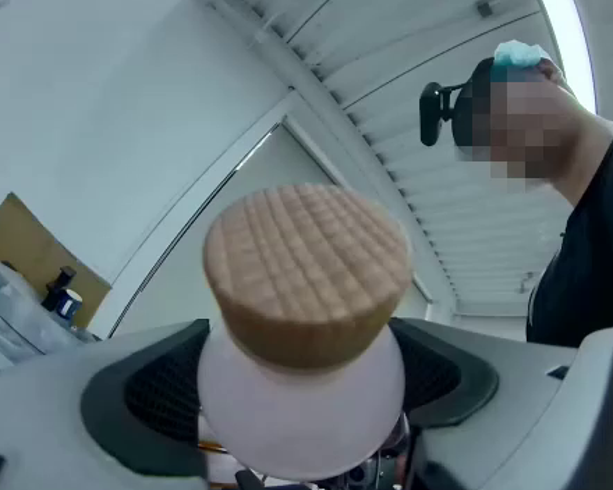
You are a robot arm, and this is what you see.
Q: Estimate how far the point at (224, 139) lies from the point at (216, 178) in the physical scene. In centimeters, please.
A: around 28.4 cm
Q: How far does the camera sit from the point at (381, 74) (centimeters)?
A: around 124.3 cm
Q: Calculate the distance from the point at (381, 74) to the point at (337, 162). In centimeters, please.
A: around 81.5 cm
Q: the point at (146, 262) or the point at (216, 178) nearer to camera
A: the point at (146, 262)
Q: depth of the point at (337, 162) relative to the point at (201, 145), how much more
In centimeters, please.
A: around 78.9 cm
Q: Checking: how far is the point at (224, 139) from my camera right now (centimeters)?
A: around 108.7 cm
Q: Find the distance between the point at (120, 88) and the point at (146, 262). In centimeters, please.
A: around 91.5 cm
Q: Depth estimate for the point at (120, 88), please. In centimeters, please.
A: around 67.2 cm
